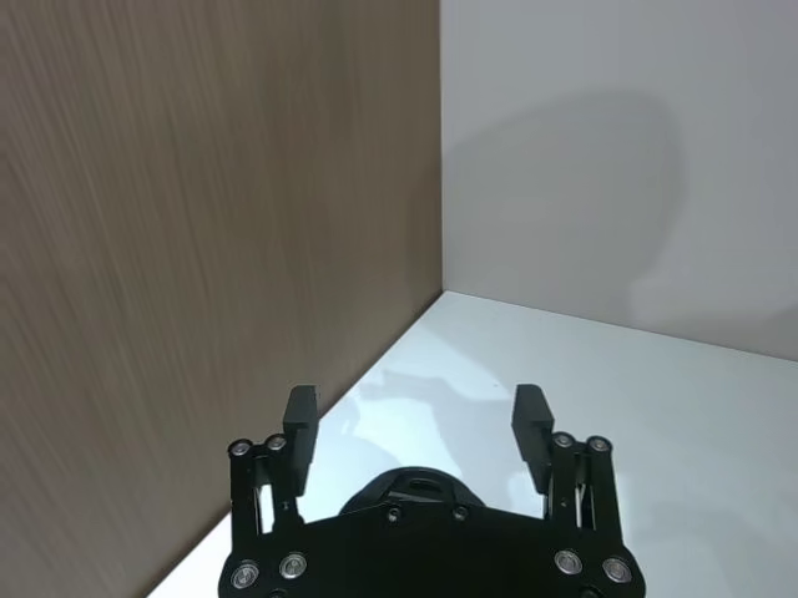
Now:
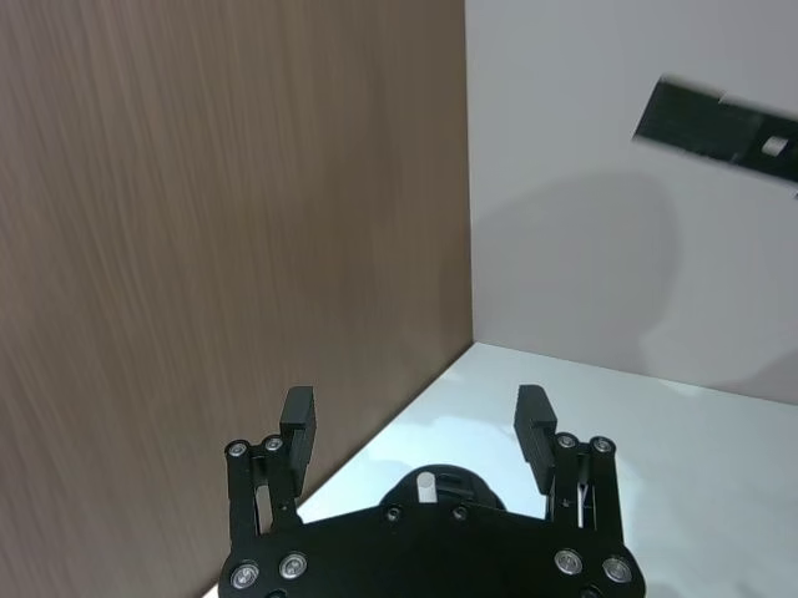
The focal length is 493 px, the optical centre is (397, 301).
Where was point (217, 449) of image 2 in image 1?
[123, 452]
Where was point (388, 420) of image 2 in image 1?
[349, 385]
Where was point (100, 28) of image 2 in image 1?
out of view
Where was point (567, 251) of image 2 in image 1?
[554, 185]
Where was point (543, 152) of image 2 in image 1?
[530, 64]
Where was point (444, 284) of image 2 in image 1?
[411, 225]
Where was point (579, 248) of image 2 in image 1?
[567, 182]
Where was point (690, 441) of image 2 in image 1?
[686, 402]
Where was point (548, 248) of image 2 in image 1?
[531, 182]
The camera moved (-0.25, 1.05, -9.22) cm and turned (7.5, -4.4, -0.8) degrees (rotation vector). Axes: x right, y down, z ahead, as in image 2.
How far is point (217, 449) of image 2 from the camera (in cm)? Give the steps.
Same point in image 1: (123, 452)
Lens distortion: small
With the camera's turn undone = (123, 452) rotated by (-7.5, 4.4, 0.8) degrees = (156, 515)
Disparity in y = 515 − 449 = 66 px
Pixels from centre = 515 − 301 = 214 px
Depth = (focal length × move down − pixels from centre × move ahead) / disparity = (493 × 1.05 − 214 × (-9.22)) / 66 = (517.65 − (-1973.08)) / 66 = 2490.73 / 66 = 37.7 cm
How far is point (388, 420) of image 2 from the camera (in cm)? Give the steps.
Same point in image 1: (349, 385)
Lens distortion: small
With the camera's turn undone = (349, 385) rotated by (-7.5, 4.4, 0.8) degrees = (384, 452)
Disparity in y = 452 − 420 = 32 px
Pixels from centre = 452 − 301 = 151 px
Depth = (focal length × move down − pixels from centre × move ahead) / disparity = (493 × 1.05 − 151 × (-9.22)) / 32 = (517.65 − (-1392.22)) / 32 = 1909.87 / 32 = 59.7 cm
